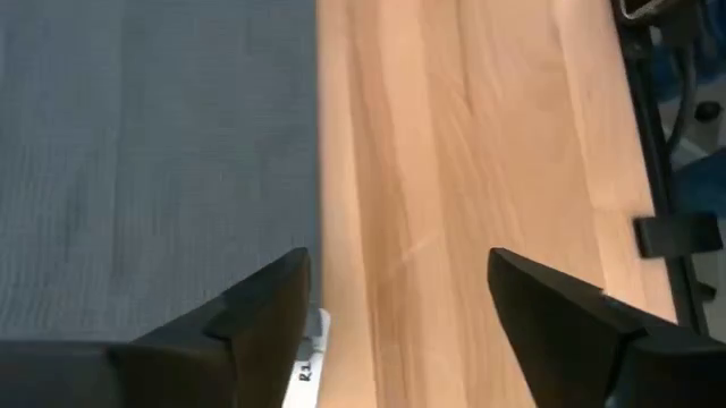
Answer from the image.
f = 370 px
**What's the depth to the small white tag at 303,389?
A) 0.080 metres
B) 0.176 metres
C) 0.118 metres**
B

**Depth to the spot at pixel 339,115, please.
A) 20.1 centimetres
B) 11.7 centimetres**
A

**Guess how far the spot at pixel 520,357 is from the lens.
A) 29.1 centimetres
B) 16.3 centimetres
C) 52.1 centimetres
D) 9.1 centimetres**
D

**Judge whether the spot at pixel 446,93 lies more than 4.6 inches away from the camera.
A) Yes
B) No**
A

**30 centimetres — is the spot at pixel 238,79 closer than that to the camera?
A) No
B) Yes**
B

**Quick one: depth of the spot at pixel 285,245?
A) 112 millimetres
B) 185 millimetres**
B

